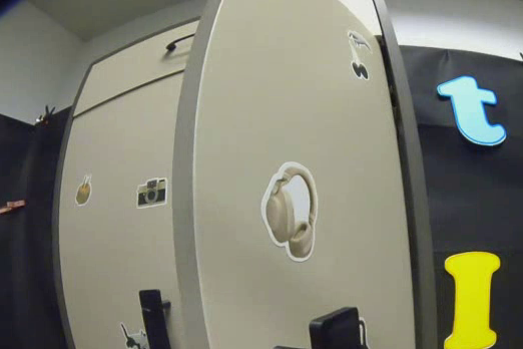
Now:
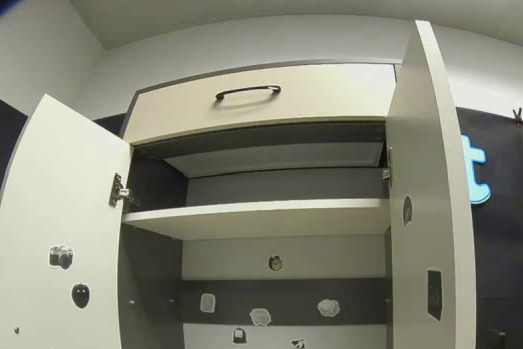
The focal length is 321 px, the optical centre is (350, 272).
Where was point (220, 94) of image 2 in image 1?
[171, 44]
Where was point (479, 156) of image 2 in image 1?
[489, 98]
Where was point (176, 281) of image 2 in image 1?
hidden
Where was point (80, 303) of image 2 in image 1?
moved
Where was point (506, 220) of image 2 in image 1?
out of view
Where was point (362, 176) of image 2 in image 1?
hidden
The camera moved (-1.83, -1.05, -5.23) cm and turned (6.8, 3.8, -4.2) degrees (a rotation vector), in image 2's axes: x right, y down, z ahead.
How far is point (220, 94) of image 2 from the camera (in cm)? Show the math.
In image 1: (171, 44)
Lens distortion: too large to triangulate
Depth ≈ 20.0 cm
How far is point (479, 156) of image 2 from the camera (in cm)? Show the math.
In image 1: (489, 98)
Lens distortion: too large to triangulate
Depth ≈ 46.3 cm
